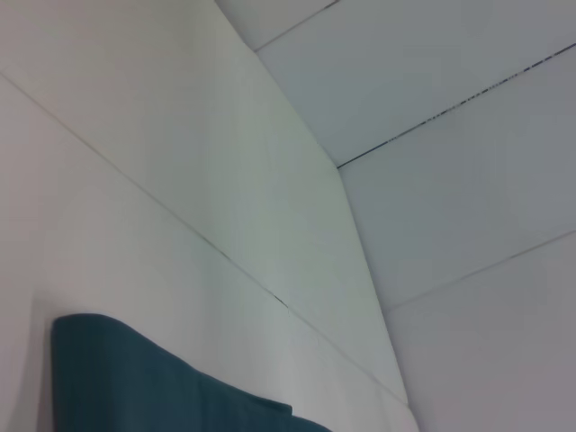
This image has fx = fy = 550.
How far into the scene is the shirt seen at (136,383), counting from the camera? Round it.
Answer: 31cm from the camera.
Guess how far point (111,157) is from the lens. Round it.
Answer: Its depth is about 43cm.
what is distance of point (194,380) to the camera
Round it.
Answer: It's 39cm away.
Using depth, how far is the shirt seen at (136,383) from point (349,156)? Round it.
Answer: Around 103cm, point to point.
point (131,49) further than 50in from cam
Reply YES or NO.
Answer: NO
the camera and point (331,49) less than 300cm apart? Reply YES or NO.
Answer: YES
